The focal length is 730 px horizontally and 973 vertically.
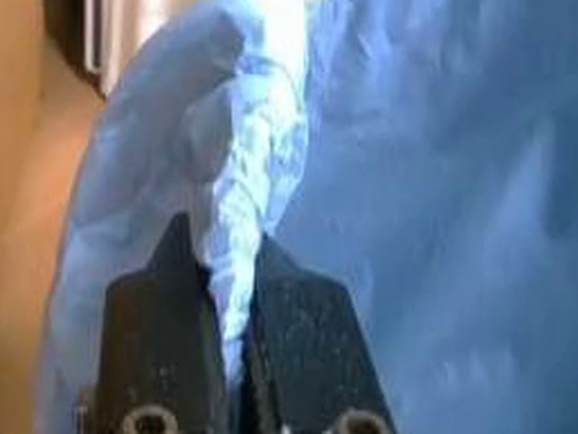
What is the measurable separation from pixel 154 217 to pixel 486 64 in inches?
4.36

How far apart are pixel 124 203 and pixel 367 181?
0.326 feet

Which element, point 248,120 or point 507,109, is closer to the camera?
point 248,120

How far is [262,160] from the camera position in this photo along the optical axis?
0.358 feet

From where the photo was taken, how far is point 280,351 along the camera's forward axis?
4.01 inches

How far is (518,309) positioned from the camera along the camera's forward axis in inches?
9.55

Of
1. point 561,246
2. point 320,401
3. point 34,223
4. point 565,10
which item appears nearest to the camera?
point 320,401

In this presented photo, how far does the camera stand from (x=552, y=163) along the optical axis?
0.730 feet

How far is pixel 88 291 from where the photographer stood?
0.14 meters

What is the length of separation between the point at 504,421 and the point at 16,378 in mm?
380

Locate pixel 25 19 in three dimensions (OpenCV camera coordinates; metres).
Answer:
(-0.202, -0.115, 0.539)

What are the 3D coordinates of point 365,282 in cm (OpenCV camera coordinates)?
(2.3, 1.5, 23.4)

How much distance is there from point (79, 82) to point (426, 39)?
0.53 m

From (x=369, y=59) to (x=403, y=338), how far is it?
78 mm

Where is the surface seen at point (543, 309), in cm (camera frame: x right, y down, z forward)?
(7.7, 2.2, 24.3)

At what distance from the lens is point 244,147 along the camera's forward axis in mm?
108

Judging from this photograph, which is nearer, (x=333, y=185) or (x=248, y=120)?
(x=248, y=120)

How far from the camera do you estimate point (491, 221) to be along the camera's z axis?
0.757ft

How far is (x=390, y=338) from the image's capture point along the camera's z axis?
0.795 ft

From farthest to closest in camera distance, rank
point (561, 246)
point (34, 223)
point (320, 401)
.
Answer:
1. point (34, 223)
2. point (561, 246)
3. point (320, 401)

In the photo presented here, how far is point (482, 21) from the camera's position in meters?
0.20
